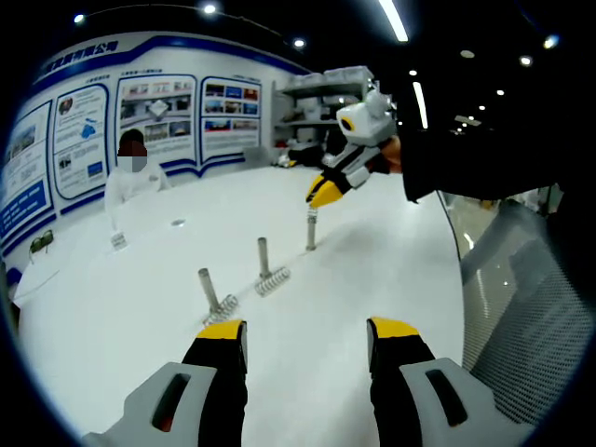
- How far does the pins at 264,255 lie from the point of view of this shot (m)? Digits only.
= 0.249
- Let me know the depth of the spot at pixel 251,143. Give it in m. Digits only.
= 2.515
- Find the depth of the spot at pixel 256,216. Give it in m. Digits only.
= 0.474
